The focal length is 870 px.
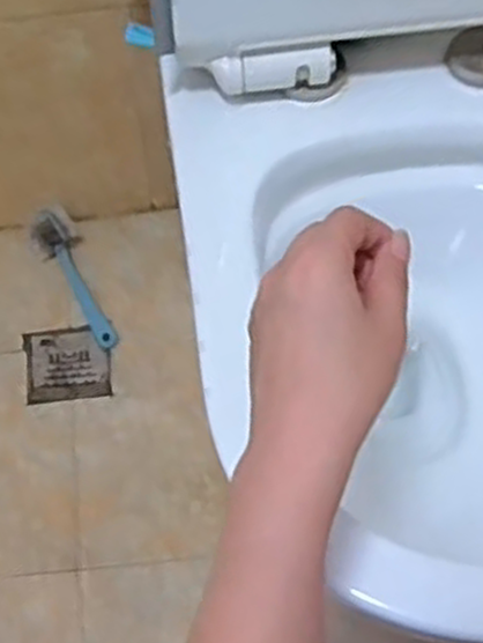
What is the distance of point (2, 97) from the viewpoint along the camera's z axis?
99.8 centimetres

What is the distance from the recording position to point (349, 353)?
0.382 meters

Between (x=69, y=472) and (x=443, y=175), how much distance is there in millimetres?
510

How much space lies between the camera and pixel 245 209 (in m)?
0.671

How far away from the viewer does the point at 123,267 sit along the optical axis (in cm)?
111.4

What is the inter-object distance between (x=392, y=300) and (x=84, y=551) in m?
0.614

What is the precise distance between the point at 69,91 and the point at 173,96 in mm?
311

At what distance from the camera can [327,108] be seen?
2.371 feet

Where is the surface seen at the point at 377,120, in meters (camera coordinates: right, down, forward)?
(0.102, -0.148, 0.723)

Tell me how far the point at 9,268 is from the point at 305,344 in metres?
0.811

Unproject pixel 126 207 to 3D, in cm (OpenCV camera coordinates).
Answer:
(-14.4, -13.5, 111.2)

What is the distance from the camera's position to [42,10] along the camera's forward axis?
0.926 metres

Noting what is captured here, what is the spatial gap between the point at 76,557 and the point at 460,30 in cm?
60.7

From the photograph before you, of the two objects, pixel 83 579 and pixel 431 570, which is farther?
pixel 83 579

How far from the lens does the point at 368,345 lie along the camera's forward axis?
15.26 inches

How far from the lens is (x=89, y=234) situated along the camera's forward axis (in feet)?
3.794

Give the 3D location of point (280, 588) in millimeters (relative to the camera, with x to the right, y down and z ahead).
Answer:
(16, 110, 350)

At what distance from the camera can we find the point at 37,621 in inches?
34.35
